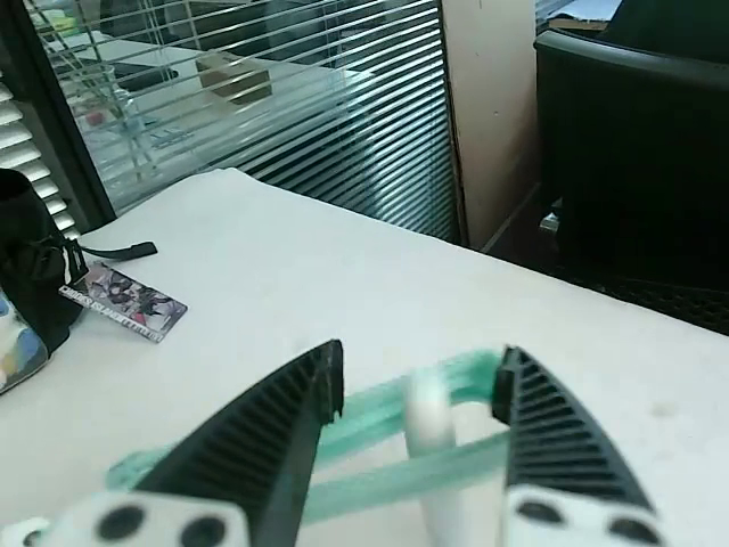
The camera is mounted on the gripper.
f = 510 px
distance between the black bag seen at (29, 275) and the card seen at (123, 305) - 78mm.
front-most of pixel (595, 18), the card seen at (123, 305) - The card seen at (123, 305).
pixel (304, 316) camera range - 474mm.
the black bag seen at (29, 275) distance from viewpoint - 441mm.
